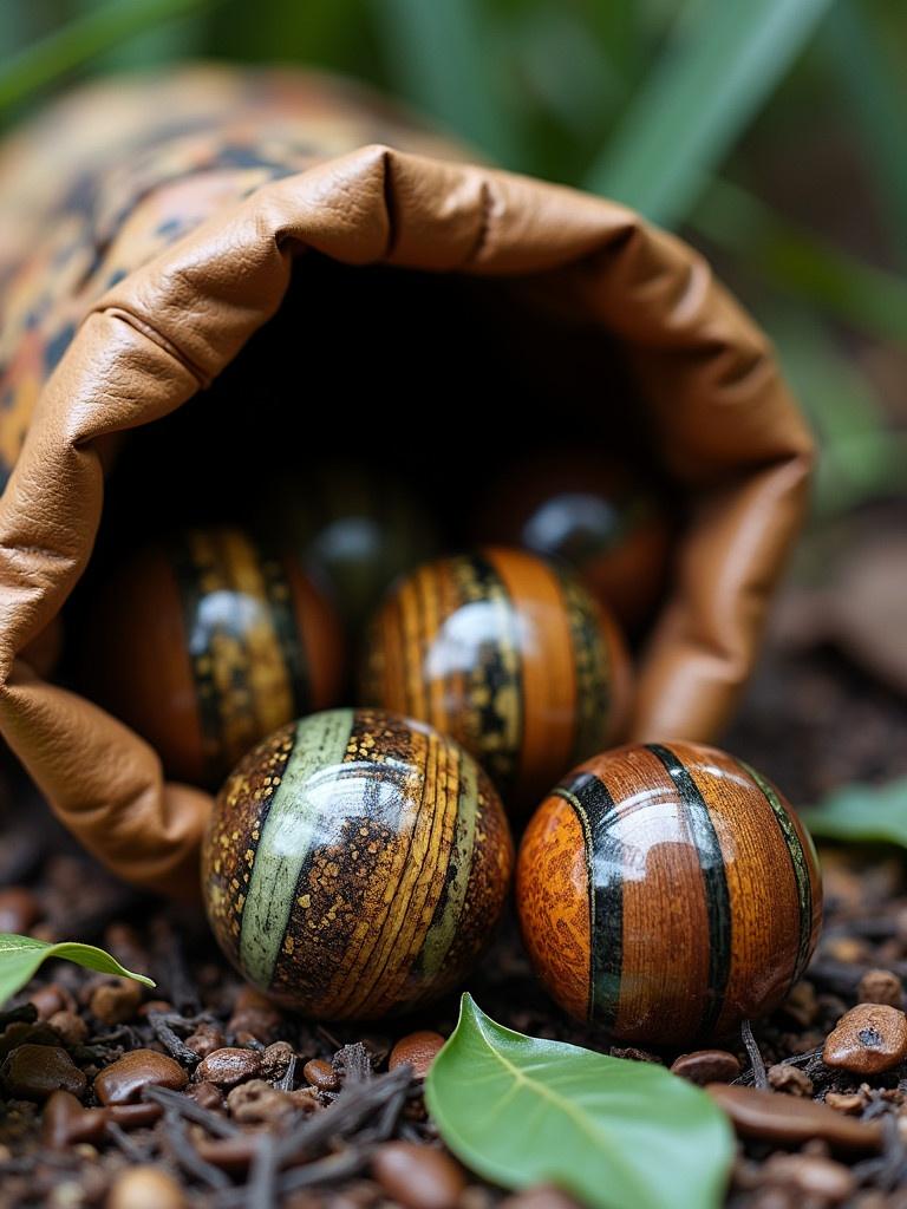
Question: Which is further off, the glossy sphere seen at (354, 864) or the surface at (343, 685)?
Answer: the surface at (343, 685)

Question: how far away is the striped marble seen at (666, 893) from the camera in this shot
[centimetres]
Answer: 15.3 centimetres

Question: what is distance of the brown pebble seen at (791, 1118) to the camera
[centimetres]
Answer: 14.6 centimetres

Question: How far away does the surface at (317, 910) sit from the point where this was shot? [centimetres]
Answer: 15.5 centimetres

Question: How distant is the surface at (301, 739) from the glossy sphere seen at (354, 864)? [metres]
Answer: 0.014 metres

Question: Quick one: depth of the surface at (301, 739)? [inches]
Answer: 6.5 inches

